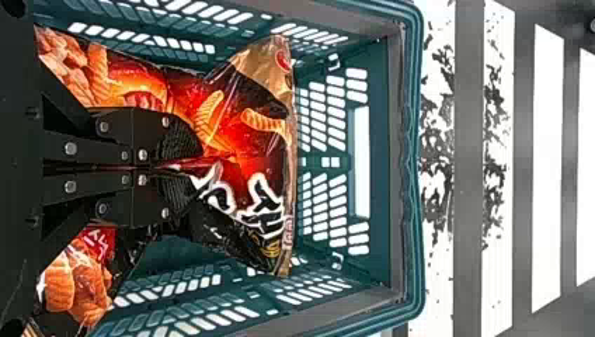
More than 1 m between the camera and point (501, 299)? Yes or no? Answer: Yes
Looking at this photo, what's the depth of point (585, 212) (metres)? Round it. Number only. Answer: 2.9
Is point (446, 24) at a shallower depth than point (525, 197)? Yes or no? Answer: Yes
